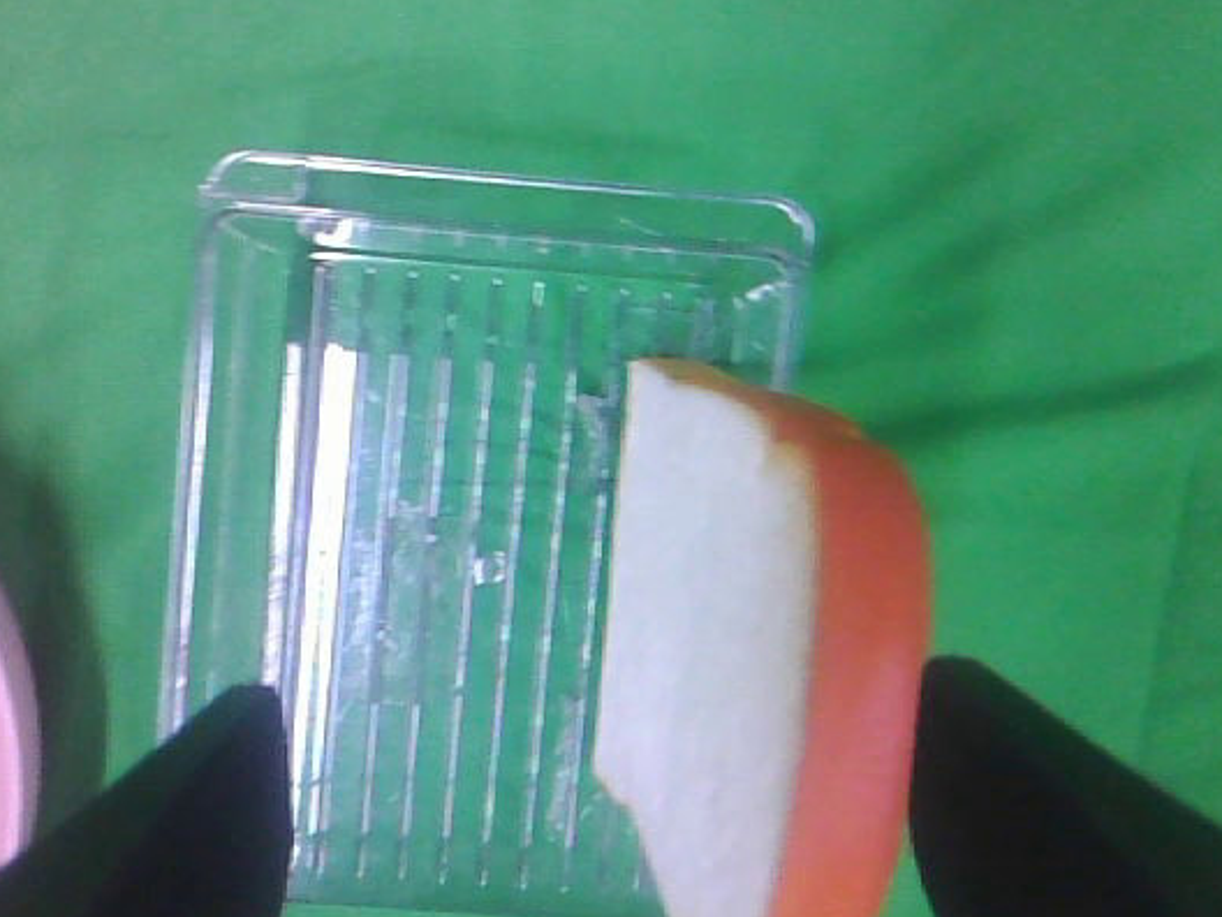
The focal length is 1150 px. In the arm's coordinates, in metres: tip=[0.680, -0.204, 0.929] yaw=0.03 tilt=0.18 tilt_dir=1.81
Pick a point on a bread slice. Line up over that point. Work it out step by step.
Bread slice: at (764, 633)
Going straight down, the gripper lands at: (595, 441)
Gap right in the image ≈ 0.028 m
Gap up in the image ≈ -0.009 m
Image right, in the arm's axes = (cos(yaw), sin(yaw)) = (cos(0.03), sin(0.03)) = (1.000, 0.030)
Image up, in the arm's axes = (-sin(yaw), cos(yaw)) = (-0.030, 1.000)
Move = gap right × image right + gap up × image up = 0.028 × (1.000, 0.030) + (-0.009) × (-0.030, 1.000) = (0.028, -0.008) m
New position = tip + move = (0.680, -0.204) + (0.028, -0.008) = (0.708, -0.212) m
Distance to move = √(0.028² + (-0.008)²) = 0.029 m
Lined up before the move (within 0.02 m)? 0.029 ≥ 0.02, so no
